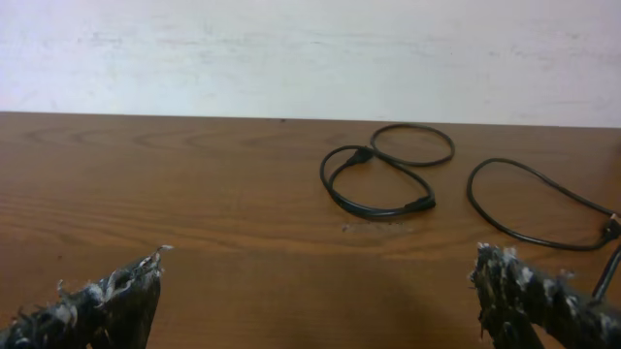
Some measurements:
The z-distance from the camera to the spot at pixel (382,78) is 57.0 centimeters.
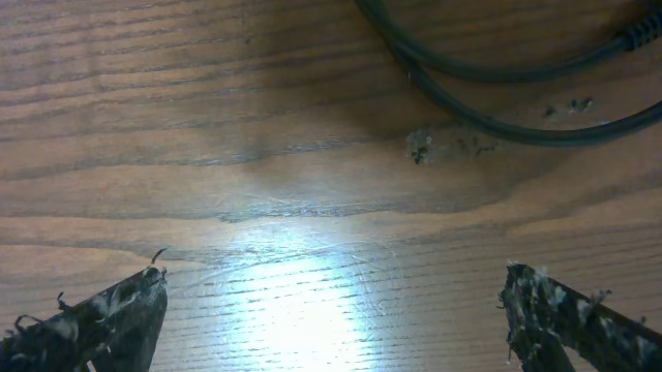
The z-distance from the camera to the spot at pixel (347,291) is 15.7 centimeters.
